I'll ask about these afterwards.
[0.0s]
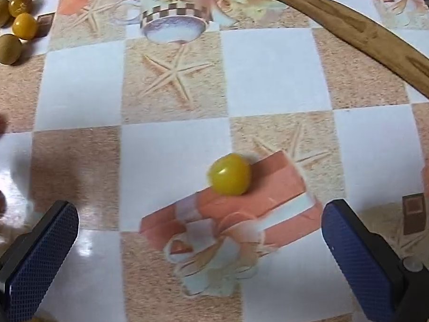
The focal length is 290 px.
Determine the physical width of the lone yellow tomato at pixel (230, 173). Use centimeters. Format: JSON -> {"answer_cm": 2.4}
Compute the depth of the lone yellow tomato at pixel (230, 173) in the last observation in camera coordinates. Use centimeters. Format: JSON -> {"answer_cm": 14.6}
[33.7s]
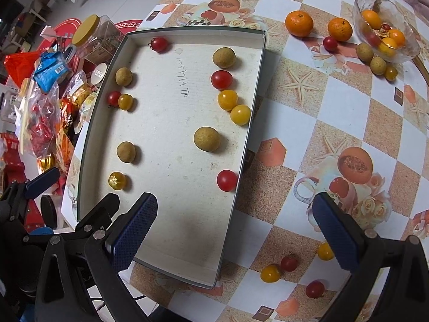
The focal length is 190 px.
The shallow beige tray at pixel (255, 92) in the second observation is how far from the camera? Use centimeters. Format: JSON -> {"answer_cm": 17.7}
